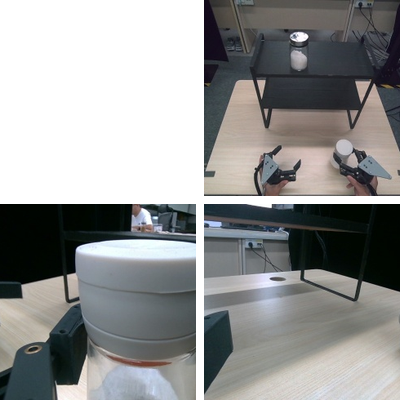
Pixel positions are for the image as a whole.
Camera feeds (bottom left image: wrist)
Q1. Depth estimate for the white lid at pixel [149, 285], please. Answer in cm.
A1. 5.1 centimeters or so.

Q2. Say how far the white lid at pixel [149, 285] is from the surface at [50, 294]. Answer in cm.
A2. Roughly 47.8 centimeters in a straight line.

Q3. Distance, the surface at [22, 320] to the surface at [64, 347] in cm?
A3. roughly 32.9 centimeters

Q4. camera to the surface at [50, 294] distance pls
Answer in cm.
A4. About 50.7 centimeters.

